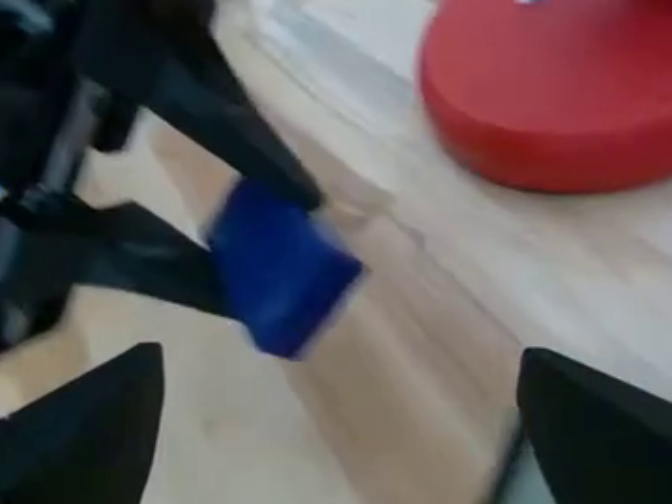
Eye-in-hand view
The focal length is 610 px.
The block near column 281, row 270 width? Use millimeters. Looks like 36 millimeters.
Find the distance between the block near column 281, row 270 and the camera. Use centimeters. Depth: 16.2 centimeters.
